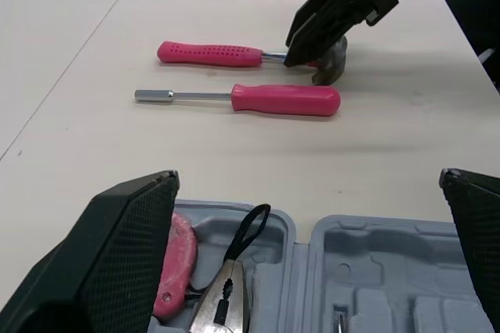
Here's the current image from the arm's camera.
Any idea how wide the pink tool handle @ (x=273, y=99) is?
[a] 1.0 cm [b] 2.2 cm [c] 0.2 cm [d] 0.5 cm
b
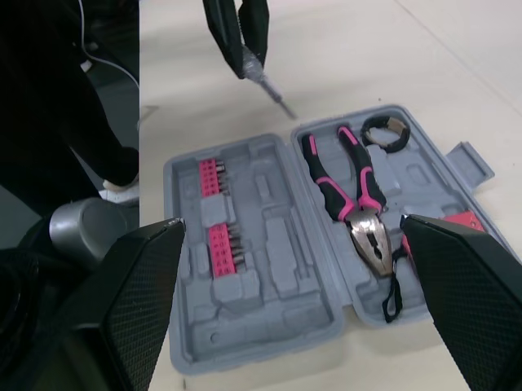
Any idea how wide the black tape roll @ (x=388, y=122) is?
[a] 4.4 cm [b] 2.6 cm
a
